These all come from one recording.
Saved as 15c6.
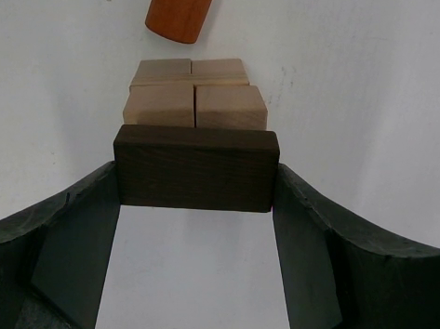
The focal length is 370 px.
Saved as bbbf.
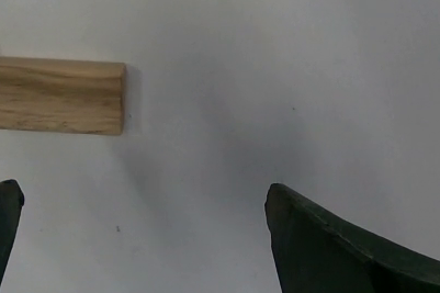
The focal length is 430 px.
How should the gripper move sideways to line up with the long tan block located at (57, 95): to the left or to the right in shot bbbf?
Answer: left
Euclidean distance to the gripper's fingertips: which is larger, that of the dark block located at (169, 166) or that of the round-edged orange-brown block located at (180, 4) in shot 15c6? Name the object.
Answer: round-edged orange-brown block
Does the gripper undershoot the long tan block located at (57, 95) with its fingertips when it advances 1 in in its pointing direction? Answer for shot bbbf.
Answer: yes
